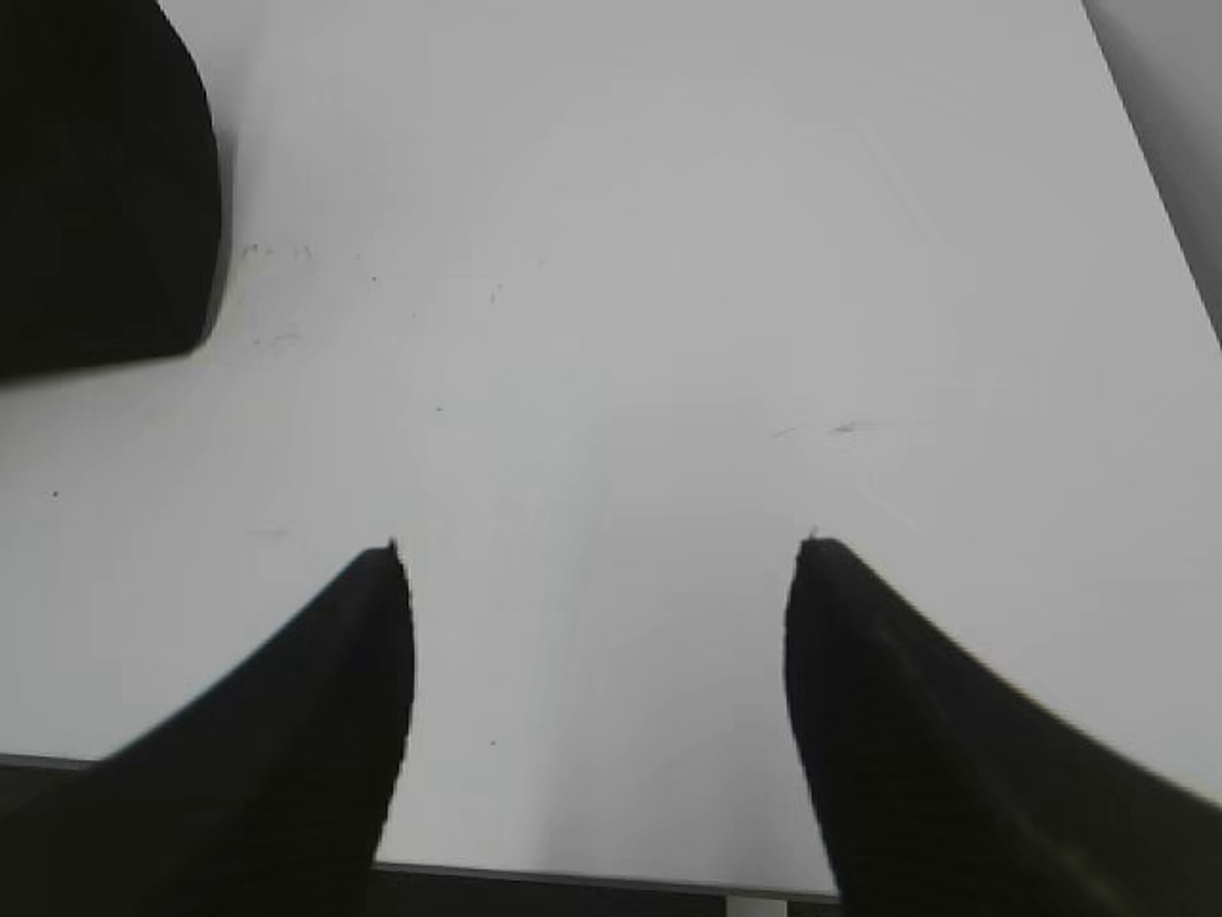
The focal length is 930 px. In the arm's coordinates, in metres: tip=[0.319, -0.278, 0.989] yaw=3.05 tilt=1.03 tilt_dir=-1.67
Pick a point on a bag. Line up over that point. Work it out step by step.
Bag: at (96, 191)
Where the gripper would land: (592, 889)
Gap right in the picture ≈ -0.182 m
Gap up in the picture ≈ 0.224 m
Picture right, in the arm's axes = (cos(yaw), sin(yaw)) = (cos(3.05), sin(3.05)) = (-0.996, 0.091)
Picture up, in the arm's axes = (-sin(yaw), cos(yaw)) = (-0.091, -0.996)
Move = gap right × picture right + gap up × picture up = -0.182 × (-0.996, 0.091) + 0.224 × (-0.091, -0.996) = (0.161, -0.240) m
New position = tip + move = (0.319, -0.278) + (0.161, -0.240) = (0.480, -0.518) m
Length of the move = √(0.161² + (-0.240)²) = 0.289 m
Lined up already (within 0.02 m)? 0.289 ≥ 0.02, so no
